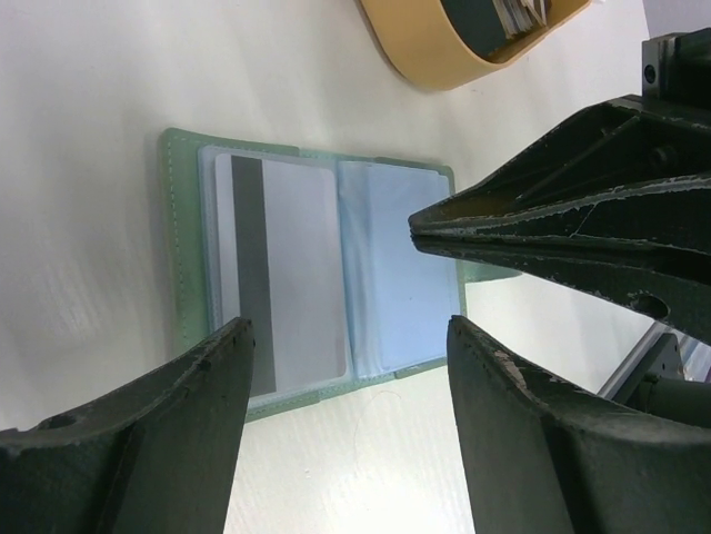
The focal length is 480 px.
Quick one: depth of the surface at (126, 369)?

approx. 151 millimetres

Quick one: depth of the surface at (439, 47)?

approx. 216 millimetres

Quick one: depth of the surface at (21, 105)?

approx. 139 millimetres

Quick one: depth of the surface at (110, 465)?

approx. 62 millimetres

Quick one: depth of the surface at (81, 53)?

approx. 150 millimetres

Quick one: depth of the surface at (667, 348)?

approx. 438 millimetres

